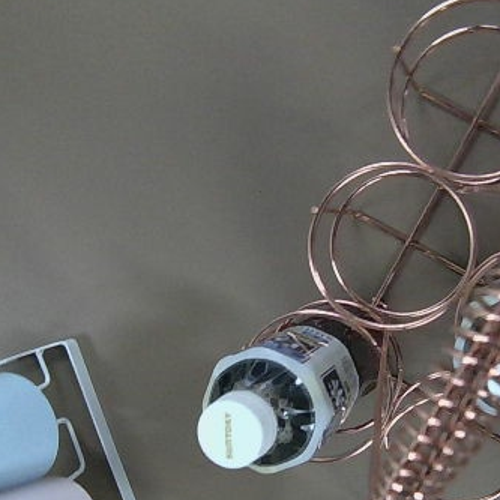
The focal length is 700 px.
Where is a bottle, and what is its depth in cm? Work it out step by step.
Pixel: (284, 392)
Edges: (260, 342), (313, 453)
Size in pixels = √((313 - 260)² + (453 - 342)²) = 123 px
Actual size ≈ 6.3 cm
Distance = focal length · actual size / size in pixels = 700 · 6.3 / 123 = 35.9 cm
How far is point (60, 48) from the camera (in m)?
0.475
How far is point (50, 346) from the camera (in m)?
0.515
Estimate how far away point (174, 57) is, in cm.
46.0
